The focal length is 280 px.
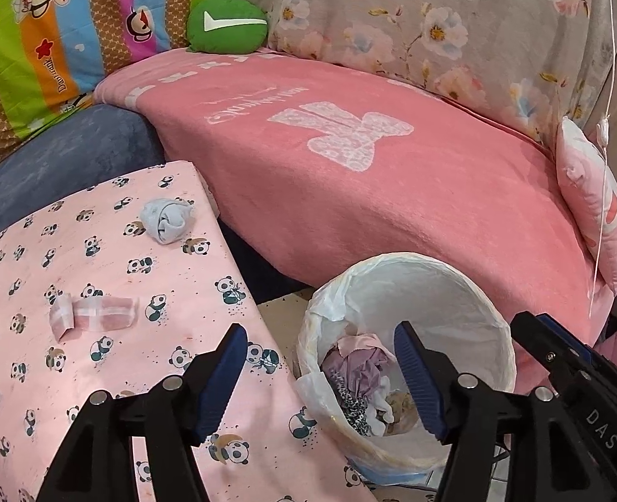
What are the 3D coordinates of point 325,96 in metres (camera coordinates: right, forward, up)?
(0.036, 0.587, 0.363)

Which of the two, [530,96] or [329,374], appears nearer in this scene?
[329,374]

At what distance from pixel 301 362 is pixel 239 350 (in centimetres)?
13.5

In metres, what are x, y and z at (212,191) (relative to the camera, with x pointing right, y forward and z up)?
(-0.203, 0.554, 0.125)

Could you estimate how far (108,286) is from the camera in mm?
262

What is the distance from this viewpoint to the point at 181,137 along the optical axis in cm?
51.7

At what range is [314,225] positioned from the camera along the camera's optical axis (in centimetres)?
42.5

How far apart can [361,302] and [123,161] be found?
26.70 inches

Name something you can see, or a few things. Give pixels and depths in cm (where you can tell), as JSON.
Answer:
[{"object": "pink panda-print table", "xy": [89, 366]}, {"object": "pink blanket-covered bed", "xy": [406, 193], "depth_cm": 36.9}]

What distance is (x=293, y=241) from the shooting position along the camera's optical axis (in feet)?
1.536

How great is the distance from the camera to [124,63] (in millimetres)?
685

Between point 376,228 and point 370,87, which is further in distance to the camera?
point 370,87

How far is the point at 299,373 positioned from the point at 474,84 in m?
0.910

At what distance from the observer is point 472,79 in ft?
2.082

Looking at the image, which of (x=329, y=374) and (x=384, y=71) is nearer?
(x=329, y=374)

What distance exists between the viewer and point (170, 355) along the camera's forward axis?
228mm

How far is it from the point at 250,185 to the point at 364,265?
0.264 meters

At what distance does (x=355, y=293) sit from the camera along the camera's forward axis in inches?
12.69
